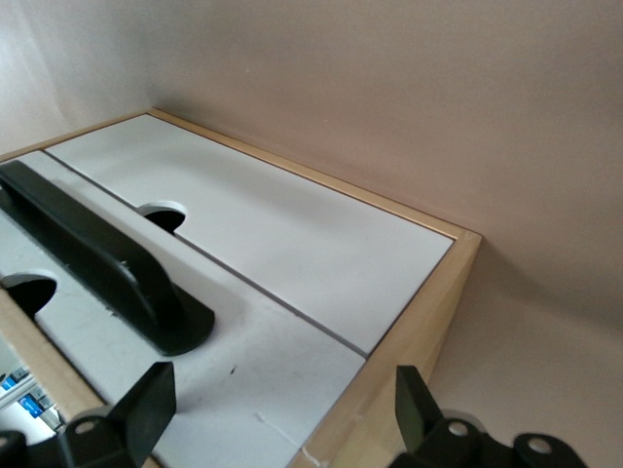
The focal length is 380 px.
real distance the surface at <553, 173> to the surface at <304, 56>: 15.5 centimetres.
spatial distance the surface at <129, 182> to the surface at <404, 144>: 18.9 centimetres.
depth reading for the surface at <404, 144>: 22.1 centimetres.
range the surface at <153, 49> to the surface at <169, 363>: 29.1 centimetres.
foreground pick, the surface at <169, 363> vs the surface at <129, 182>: The surface at <169, 363>.
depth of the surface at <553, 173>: 17.9 centimetres.
